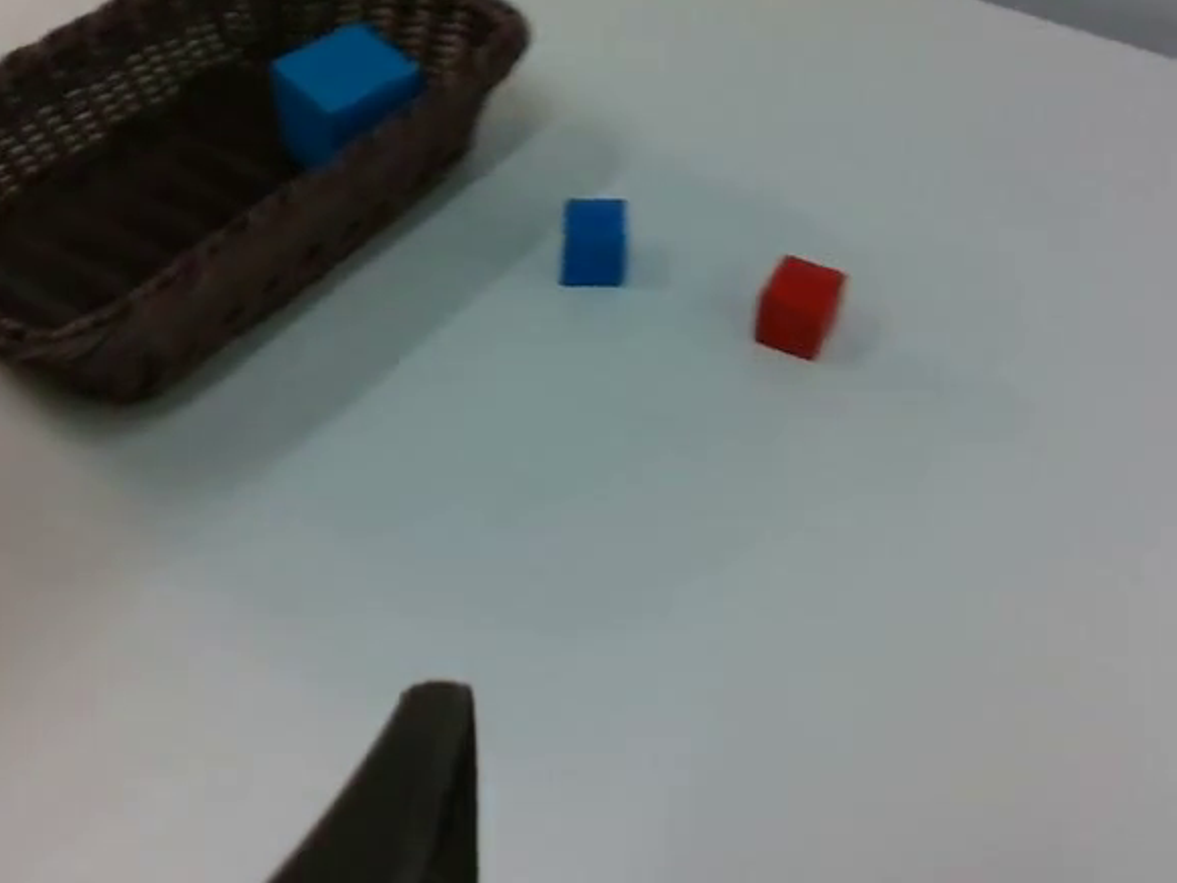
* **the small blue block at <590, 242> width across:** 2.8 cm
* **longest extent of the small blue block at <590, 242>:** 3.9 cm
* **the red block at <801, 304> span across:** 3.3 cm
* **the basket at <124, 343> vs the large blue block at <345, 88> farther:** The large blue block
